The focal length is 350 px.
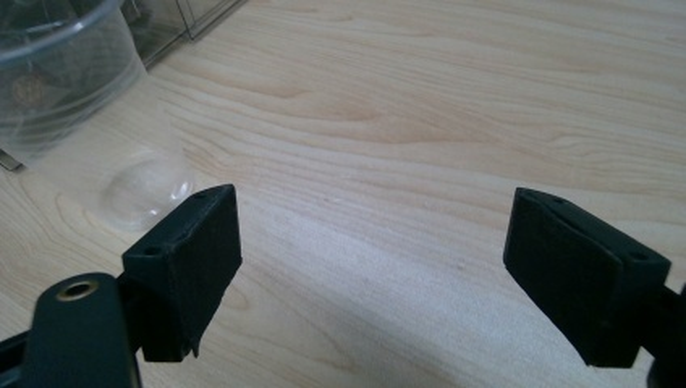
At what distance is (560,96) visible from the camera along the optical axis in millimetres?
218

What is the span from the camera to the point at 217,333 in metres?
0.139

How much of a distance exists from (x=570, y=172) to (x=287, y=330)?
0.529ft

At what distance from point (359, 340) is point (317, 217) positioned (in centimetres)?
6.0

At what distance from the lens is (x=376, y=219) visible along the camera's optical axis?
6.62 inches

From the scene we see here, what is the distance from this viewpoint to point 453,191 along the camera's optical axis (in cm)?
17.6

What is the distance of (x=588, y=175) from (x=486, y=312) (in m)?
0.099

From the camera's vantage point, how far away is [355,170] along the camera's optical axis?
0.610ft

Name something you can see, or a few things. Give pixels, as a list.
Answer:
- cup (60, 73)

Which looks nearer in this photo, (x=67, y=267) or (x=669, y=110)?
(x=67, y=267)

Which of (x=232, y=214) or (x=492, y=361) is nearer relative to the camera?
(x=232, y=214)

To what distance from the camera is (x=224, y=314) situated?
0.469 feet

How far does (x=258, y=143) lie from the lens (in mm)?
200

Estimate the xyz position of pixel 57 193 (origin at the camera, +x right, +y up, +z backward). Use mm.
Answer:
(-149, 1, -182)

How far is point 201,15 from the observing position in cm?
26.3

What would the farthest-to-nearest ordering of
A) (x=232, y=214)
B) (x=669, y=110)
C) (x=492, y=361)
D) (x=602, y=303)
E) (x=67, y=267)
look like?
1. (x=669, y=110)
2. (x=67, y=267)
3. (x=492, y=361)
4. (x=232, y=214)
5. (x=602, y=303)

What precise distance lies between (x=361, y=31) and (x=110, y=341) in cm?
26.7

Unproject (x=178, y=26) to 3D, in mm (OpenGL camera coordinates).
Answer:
(-117, 122, -252)
